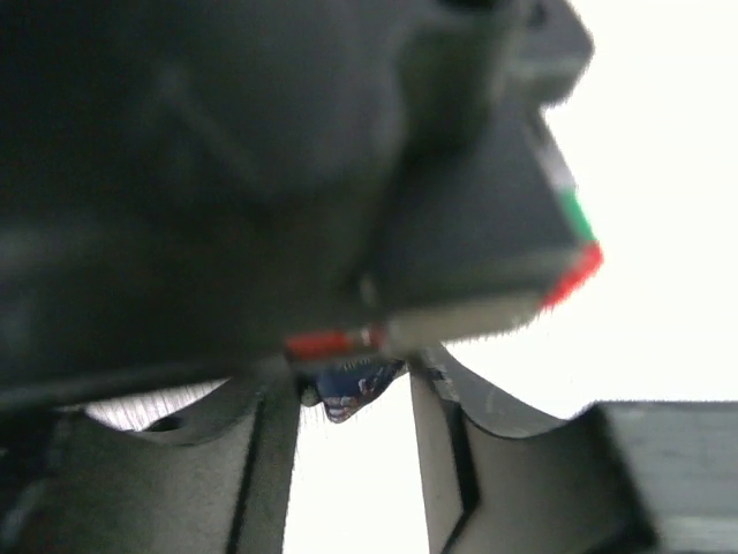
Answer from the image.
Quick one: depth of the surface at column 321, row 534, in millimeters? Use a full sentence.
The surface at column 321, row 534 is at a depth of 205 millimeters.
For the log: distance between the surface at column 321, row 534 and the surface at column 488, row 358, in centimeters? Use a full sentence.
A string stretched from the surface at column 321, row 534 to the surface at column 488, row 358 would measure 11.5 centimeters.
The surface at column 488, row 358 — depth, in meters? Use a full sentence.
The distance between the lens and the surface at column 488, row 358 is 0.170 meters.
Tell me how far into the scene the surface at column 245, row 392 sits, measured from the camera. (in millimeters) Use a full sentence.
In this image, the depth of the surface at column 245, row 392 is roughly 91 millimeters.
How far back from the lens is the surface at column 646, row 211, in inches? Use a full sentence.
The surface at column 646, row 211 has a depth from the camera of 5.9 inches.
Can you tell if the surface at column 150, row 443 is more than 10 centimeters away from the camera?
nope
